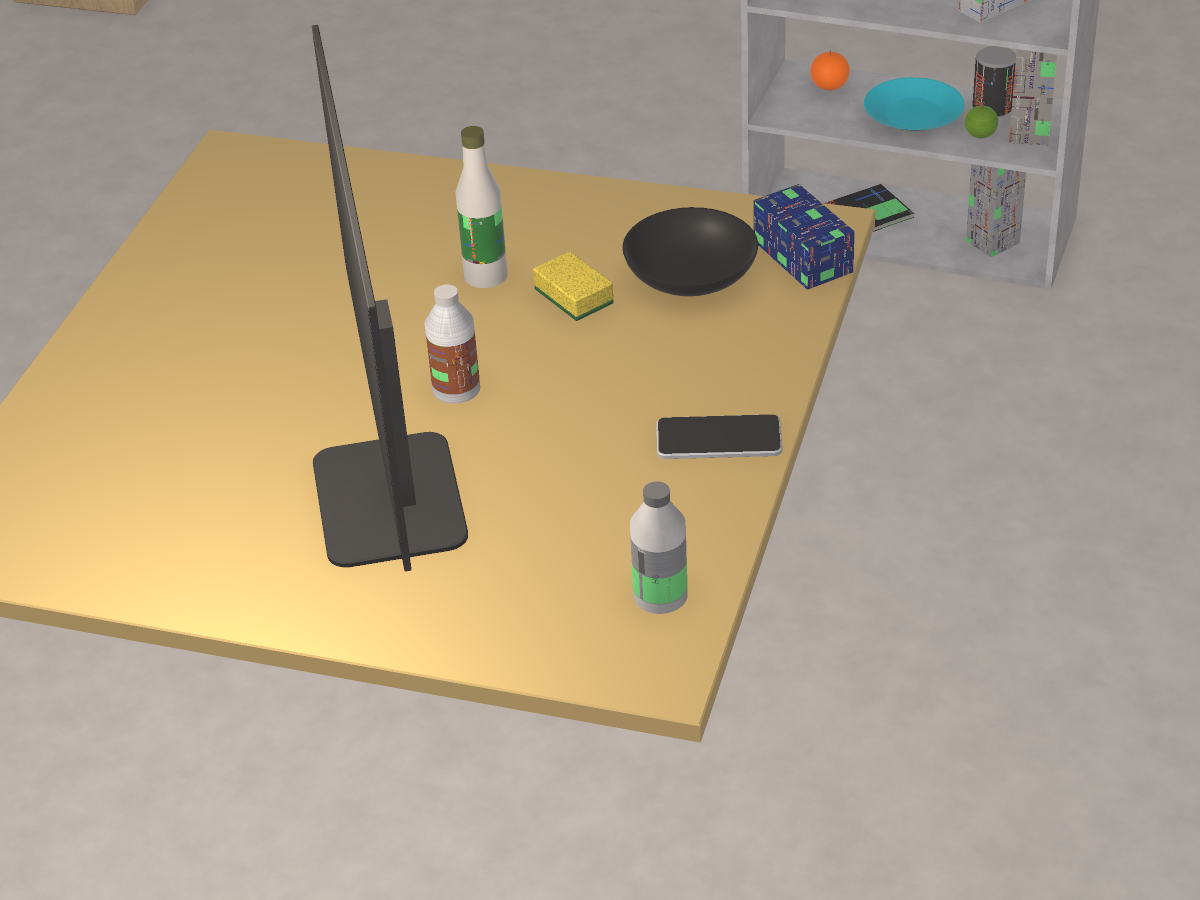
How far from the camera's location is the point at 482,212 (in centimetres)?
304.4

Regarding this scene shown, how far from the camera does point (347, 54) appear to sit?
4.930 meters

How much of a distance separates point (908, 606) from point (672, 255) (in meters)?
0.753

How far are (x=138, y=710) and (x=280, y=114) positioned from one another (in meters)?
1.696

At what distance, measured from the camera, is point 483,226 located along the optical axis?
3058 mm

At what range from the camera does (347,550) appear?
2.712 meters

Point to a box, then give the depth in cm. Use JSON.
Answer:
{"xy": [803, 236], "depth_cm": 306.2}

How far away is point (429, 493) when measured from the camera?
9.136 feet

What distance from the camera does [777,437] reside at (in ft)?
9.313

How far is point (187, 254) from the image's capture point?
321.7 cm

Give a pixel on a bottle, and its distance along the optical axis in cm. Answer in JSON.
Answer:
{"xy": [480, 215], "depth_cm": 304.6}

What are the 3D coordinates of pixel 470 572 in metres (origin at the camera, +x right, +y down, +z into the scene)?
(-0.152, 0.144, 2.688)

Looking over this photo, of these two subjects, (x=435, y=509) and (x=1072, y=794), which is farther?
(x=1072, y=794)

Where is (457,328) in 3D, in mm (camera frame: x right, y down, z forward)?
(-179, -152, 2864)

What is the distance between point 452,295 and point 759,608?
37.19 inches

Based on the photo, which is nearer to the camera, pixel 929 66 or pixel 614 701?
pixel 614 701

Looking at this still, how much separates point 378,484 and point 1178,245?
2.026 meters

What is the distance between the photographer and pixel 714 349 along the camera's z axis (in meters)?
2.995

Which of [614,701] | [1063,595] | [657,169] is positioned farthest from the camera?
[657,169]
